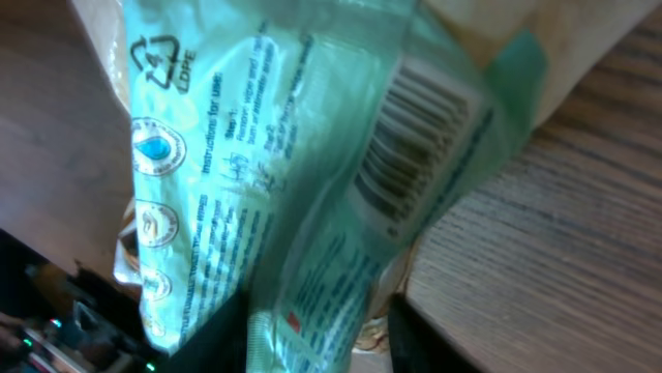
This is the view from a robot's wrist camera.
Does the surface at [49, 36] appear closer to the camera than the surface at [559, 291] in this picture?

no

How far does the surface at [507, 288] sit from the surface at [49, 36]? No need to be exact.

24cm

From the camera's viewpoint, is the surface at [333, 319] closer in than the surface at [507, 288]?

yes

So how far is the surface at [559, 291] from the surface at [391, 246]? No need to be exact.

8cm

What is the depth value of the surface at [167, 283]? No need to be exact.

8cm

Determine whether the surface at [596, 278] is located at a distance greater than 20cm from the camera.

no

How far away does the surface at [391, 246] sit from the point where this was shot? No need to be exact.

6cm

